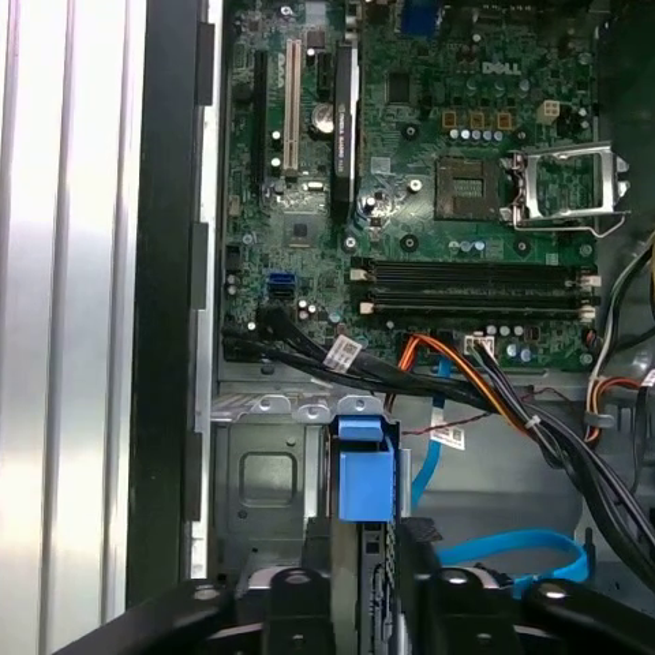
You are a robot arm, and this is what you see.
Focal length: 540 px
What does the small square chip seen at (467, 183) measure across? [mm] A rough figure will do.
41 millimetres

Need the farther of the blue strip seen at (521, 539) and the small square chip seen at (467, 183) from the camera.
the small square chip

